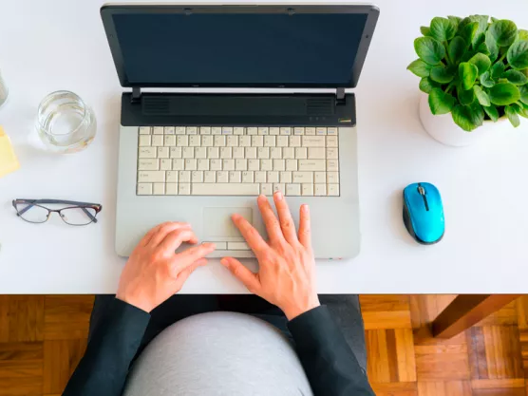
[request] How long is the eyeglasses at <65, 214>, measured along its longest visible side in centimeters?
[reply] approximately 12.8 cm
[request] the laptop at <239, 119> how wide
Use centimeters.
[reply] approximately 36.9 cm
[request] What's the end-to-end length of the white plant pot at <453, 130> in centimeters?
[reply] approximately 12.9 cm
[request] The laptop keyboard at <237, 160> — real length in centimeters?
[reply] approximately 29.5 cm
[request] Estimate the camera's range to the white plant pot at <453, 130>. Use centimeters.
[reply] approximately 108.3 cm
